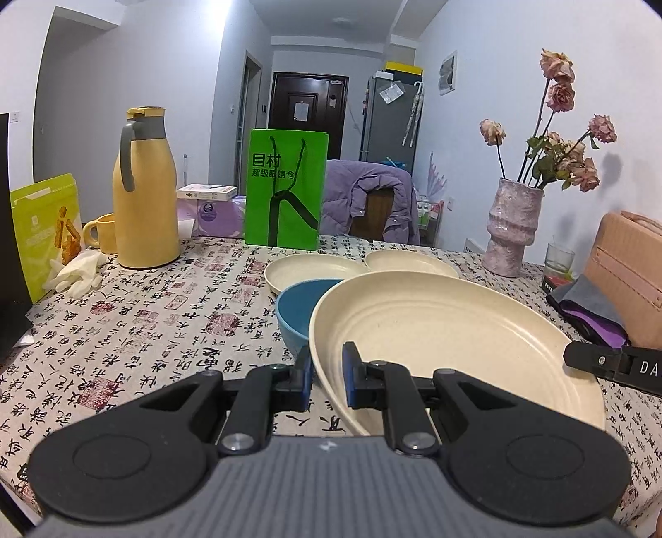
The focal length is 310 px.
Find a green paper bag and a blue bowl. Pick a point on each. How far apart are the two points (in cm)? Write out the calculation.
Green paper bag: at (286, 166), depth ~ 66.5 cm
Blue bowl: at (295, 305), depth ~ 38.5 cm
Gap across the image ~ 28.8 cm
Depth gap = 66.5 - 38.5 = 28.0 cm
Distance = sqrt(gap across the image**2 + depth gap**2) = sqrt(28.8**2 + 28.0**2) = 40.2 cm
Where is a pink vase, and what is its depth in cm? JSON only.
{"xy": [516, 208], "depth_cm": 65.0}
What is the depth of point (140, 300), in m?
0.441
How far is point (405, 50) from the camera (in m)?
3.097
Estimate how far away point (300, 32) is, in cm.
357.7
